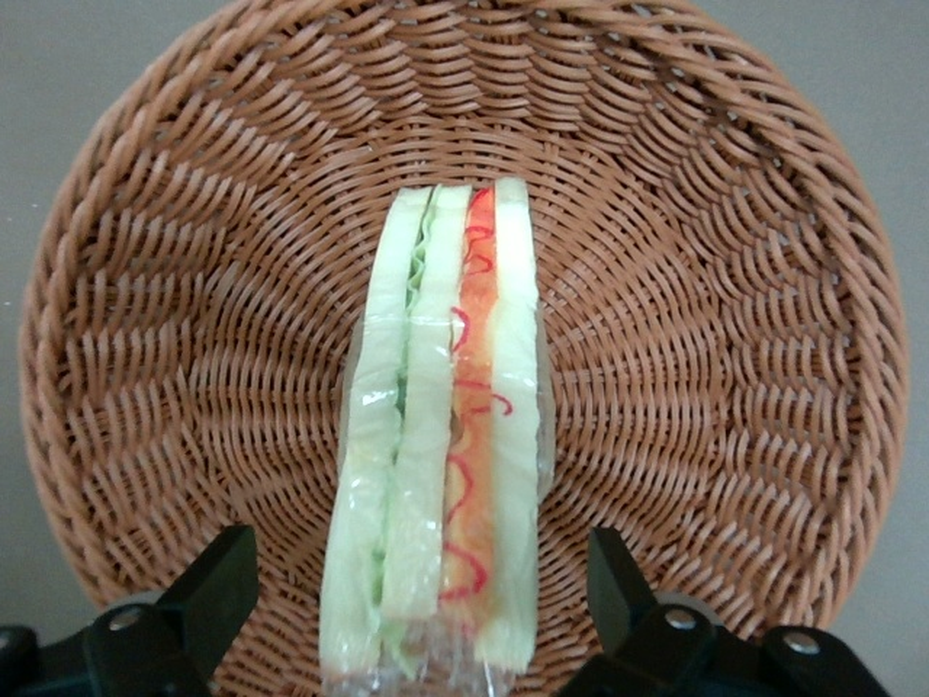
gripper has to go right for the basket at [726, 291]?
yes
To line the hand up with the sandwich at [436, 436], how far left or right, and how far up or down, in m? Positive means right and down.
[0.004, -0.036]
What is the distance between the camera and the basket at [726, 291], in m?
0.216
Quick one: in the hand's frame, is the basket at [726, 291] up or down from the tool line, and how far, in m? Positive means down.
-0.068
